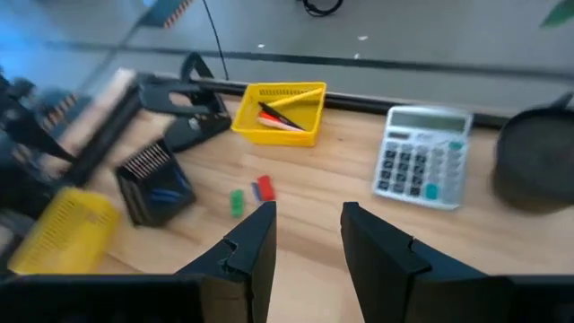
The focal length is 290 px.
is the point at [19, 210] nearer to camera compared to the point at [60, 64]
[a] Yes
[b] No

[a]

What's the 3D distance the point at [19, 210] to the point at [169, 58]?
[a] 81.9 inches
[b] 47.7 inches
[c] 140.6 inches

[a]

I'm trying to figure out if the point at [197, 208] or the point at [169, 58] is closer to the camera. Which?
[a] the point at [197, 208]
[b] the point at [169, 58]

[a]

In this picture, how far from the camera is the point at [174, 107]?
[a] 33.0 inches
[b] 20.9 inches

[b]

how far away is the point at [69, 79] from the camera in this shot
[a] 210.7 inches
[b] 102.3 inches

[b]

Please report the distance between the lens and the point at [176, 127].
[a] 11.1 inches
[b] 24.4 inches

[b]

